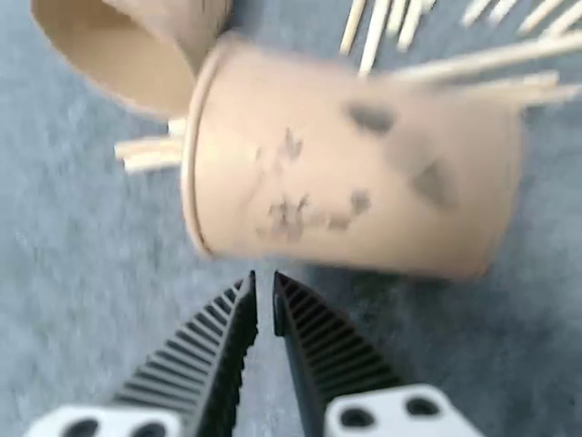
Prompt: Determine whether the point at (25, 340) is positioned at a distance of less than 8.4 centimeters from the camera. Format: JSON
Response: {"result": false}

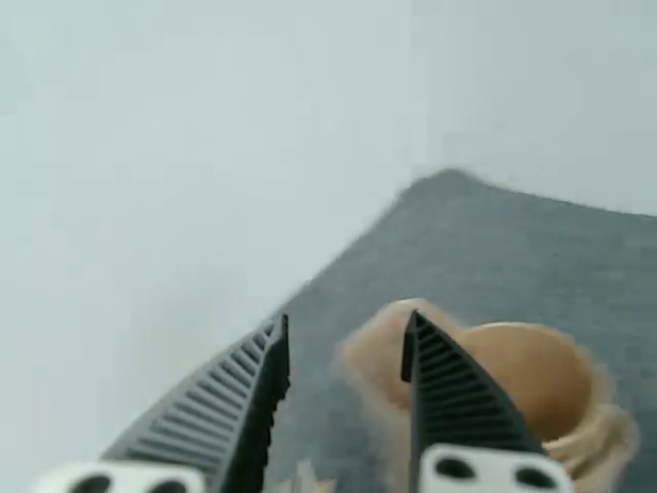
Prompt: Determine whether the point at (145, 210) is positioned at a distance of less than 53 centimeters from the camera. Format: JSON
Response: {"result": true}

